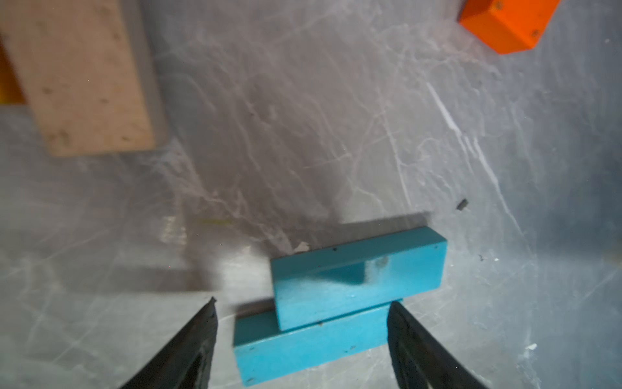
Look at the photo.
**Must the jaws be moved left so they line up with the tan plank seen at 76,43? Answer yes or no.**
yes

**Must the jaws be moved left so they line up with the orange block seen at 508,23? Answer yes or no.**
no

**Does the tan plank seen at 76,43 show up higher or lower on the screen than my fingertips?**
Higher.

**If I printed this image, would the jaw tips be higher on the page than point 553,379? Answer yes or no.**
Yes.

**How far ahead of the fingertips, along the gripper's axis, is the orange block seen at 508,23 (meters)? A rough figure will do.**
Approximately 0.04 meters.

